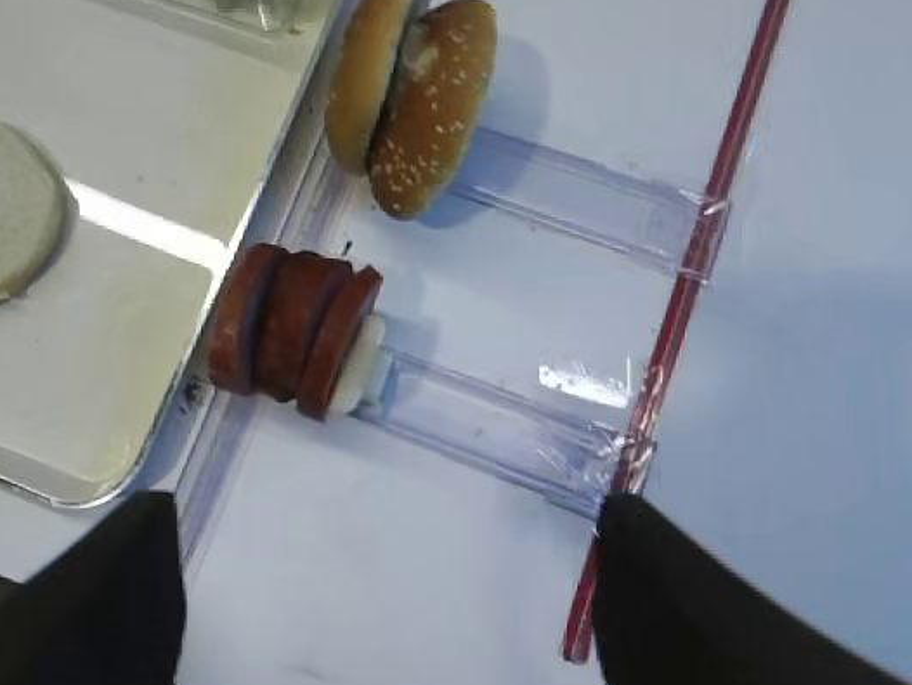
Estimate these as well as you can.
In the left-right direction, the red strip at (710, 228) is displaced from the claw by 148 mm right.
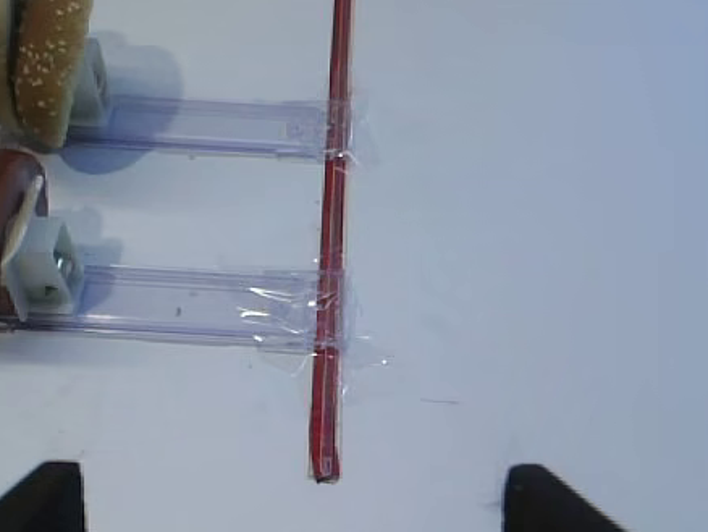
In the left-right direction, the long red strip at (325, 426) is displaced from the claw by 13 mm right.
